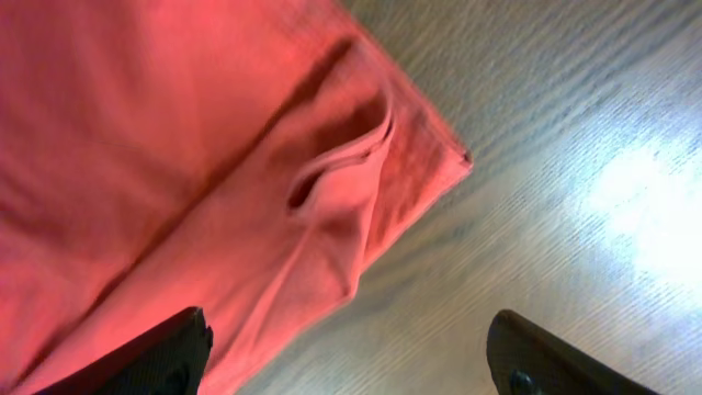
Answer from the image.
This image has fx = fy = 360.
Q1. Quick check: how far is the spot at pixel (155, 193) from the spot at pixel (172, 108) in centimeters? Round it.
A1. Straight-line distance, the spot at pixel (155, 193) to the spot at pixel (172, 108): 4 cm.

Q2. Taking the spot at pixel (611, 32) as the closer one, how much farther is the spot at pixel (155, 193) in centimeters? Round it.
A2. The additional distance from the camera to the spot at pixel (155, 193), beyond the spot at pixel (611, 32), is 3 cm.

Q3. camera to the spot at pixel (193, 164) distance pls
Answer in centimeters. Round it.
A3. Seen from the camera, the spot at pixel (193, 164) lies at a depth of 16 cm.

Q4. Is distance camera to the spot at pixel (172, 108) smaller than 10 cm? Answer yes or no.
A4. No

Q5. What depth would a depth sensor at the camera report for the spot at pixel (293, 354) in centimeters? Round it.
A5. The camera's distance to the spot at pixel (293, 354) comes out to 18 cm.

